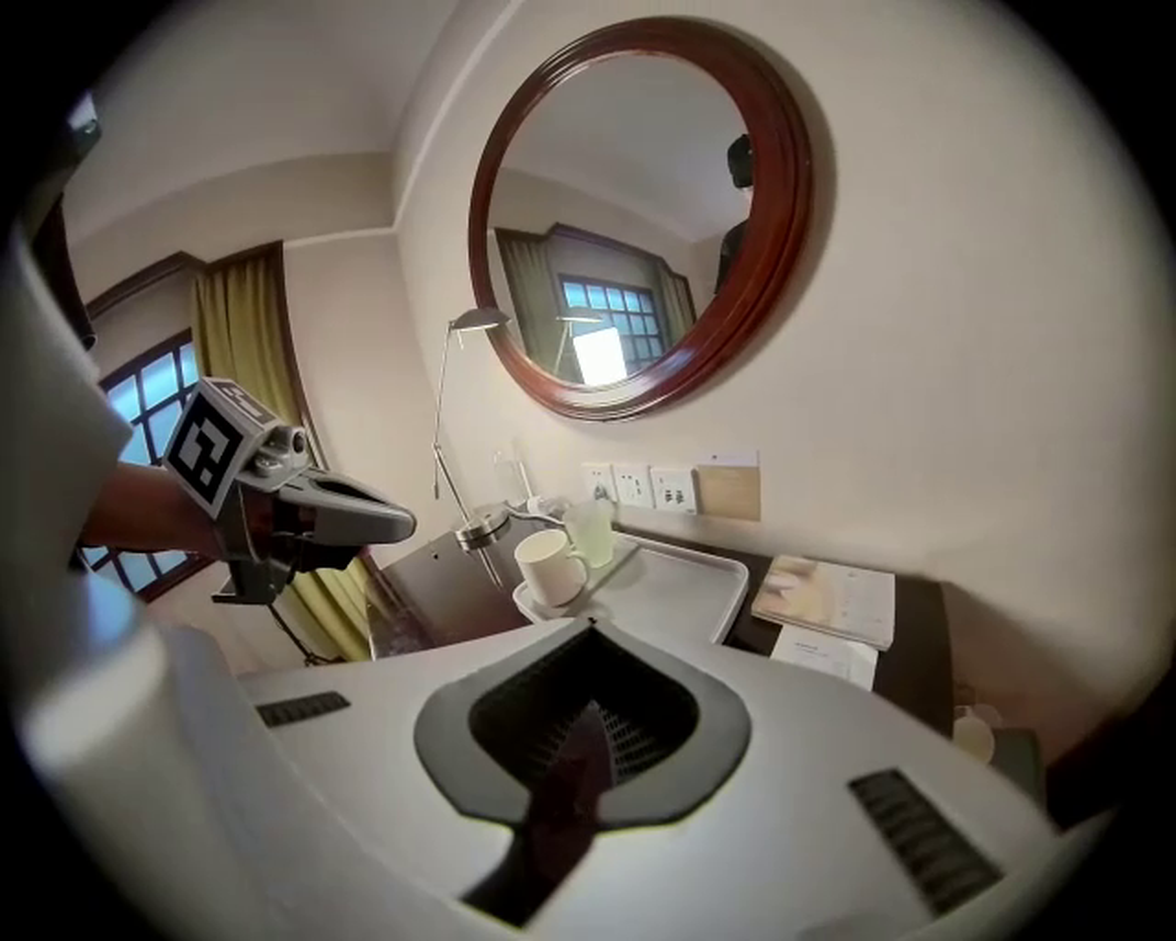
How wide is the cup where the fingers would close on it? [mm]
88 millimeters
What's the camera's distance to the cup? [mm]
374 millimeters
